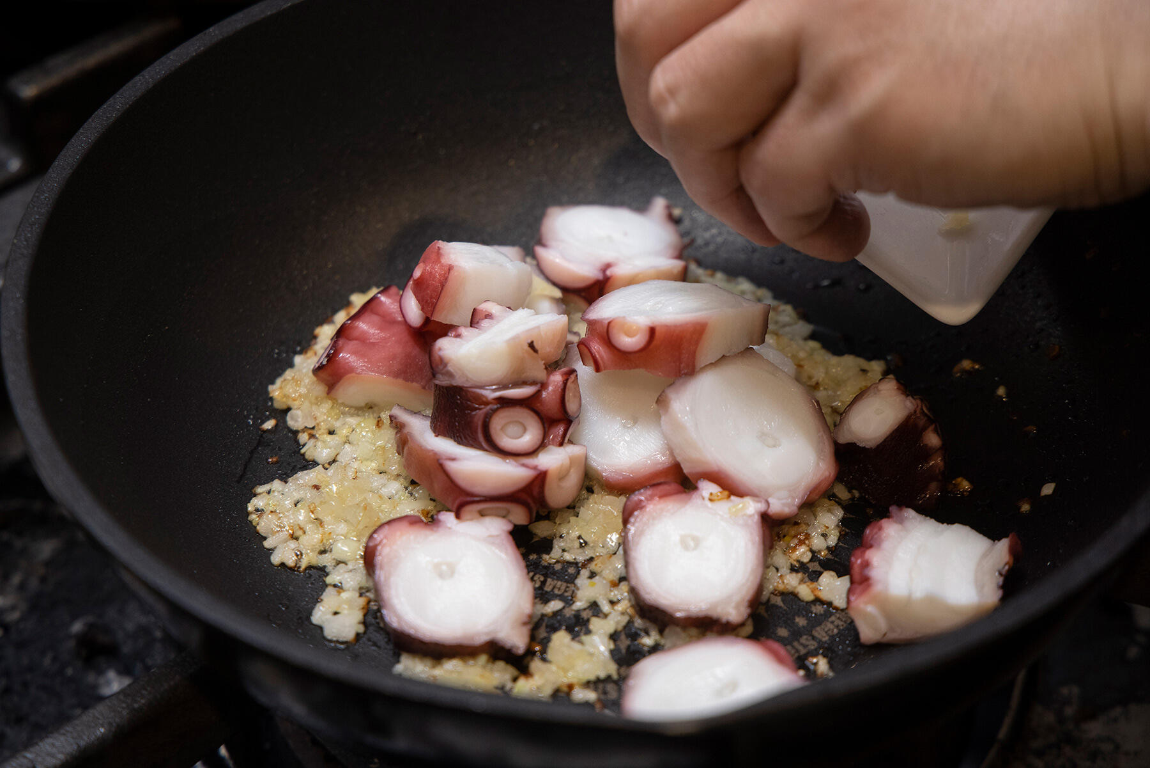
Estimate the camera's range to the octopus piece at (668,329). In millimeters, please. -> About 259 millimeters.
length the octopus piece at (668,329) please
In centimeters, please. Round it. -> About 4 centimeters.
